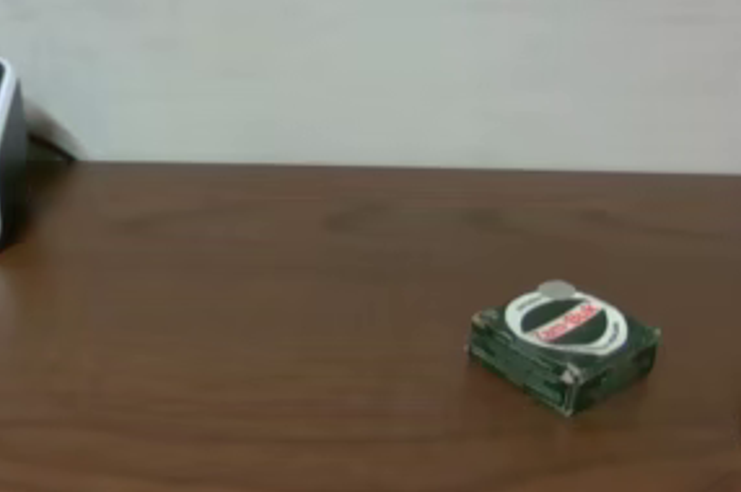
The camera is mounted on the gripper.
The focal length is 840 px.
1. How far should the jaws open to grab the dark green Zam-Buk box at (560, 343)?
Roughly 7.3 centimetres.
